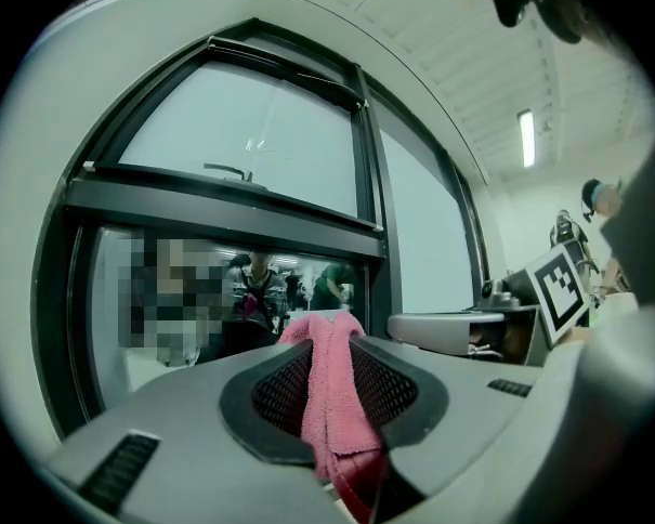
Tell me: the point at (x=362, y=245) or the point at (x=267, y=200), which is nearer the camera?
the point at (x=267, y=200)
How far from the point at (x=285, y=208) is the point at (x=267, y=200)?
1.8 in
Which is nearer to us in this shot, the point at (x=230, y=321) or the point at (x=286, y=301)?
the point at (x=230, y=321)
